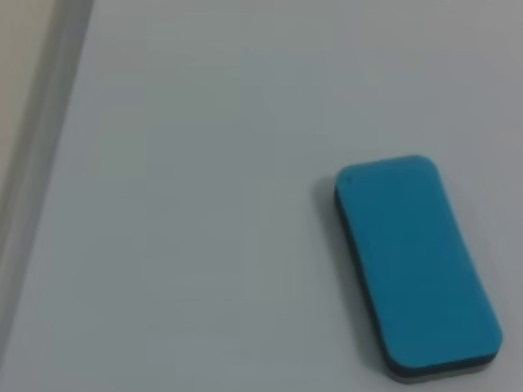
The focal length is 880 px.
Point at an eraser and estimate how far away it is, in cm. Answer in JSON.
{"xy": [438, 328], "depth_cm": 38.2}
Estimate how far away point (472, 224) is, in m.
0.425
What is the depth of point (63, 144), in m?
0.459
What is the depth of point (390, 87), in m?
0.466
